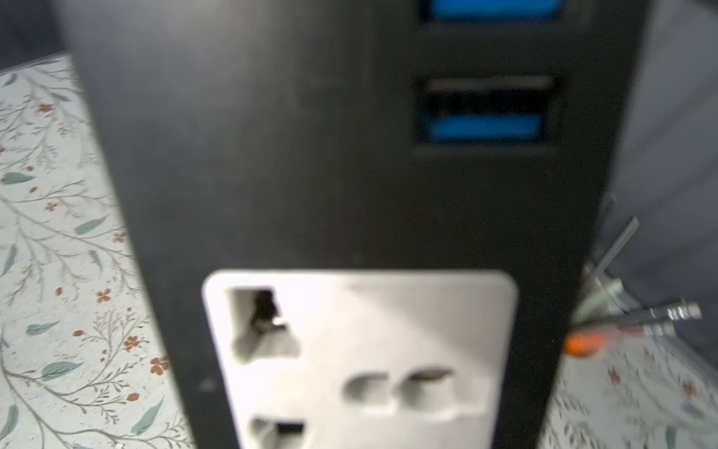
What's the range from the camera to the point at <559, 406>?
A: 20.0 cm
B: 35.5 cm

B

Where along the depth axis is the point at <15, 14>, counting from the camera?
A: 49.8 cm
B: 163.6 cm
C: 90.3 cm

A

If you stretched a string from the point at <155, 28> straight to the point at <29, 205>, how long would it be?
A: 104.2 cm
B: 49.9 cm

B

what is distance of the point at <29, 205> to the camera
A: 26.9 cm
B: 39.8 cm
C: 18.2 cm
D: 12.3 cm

B

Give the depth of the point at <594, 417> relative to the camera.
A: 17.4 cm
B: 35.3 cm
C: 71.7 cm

B

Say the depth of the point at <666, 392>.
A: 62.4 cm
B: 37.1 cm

B

